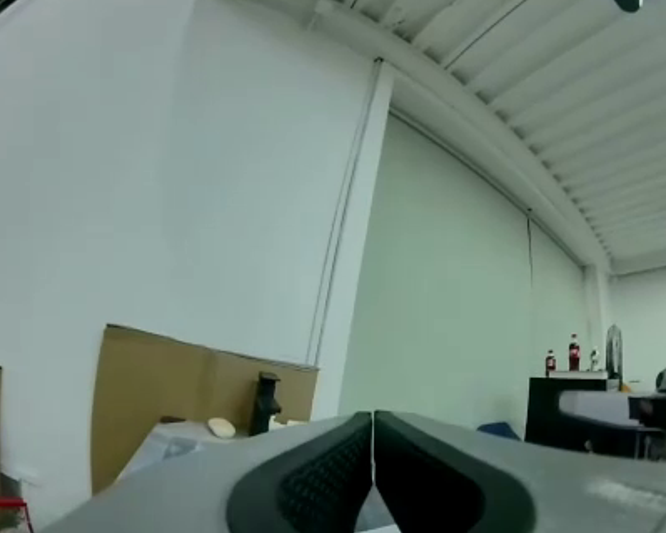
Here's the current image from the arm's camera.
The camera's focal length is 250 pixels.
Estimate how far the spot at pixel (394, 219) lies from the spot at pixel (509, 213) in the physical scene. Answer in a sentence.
Between the spot at pixel (509, 213) and the spot at pixel (394, 219), the distance is 1.350 meters.
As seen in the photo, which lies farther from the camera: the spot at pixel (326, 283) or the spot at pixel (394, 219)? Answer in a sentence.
Between the spot at pixel (326, 283) and the spot at pixel (394, 219), the one lying at greater depth is the spot at pixel (394, 219).
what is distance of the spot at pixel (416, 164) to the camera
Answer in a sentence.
In this image, the depth of the spot at pixel (416, 164) is roughly 1.489 meters.
